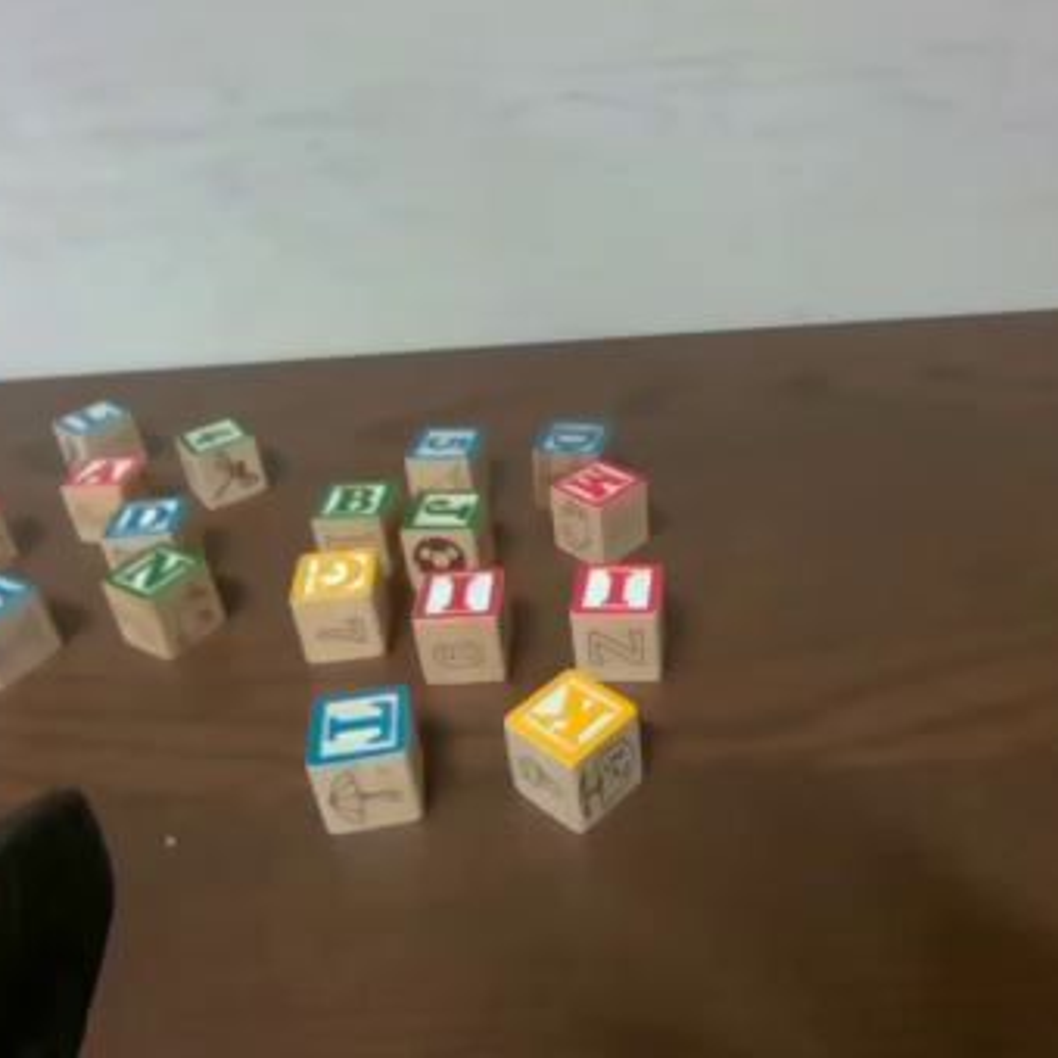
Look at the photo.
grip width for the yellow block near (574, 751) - 4 centimetres
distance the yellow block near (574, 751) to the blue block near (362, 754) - 6 centimetres
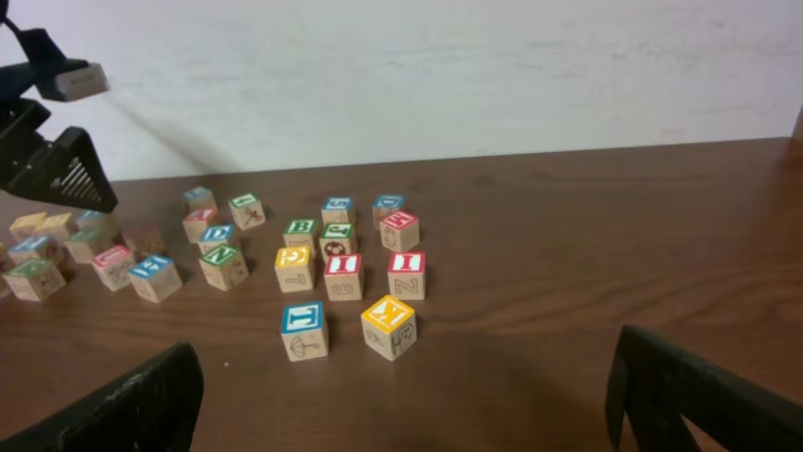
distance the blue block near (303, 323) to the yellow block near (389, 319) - 6 centimetres
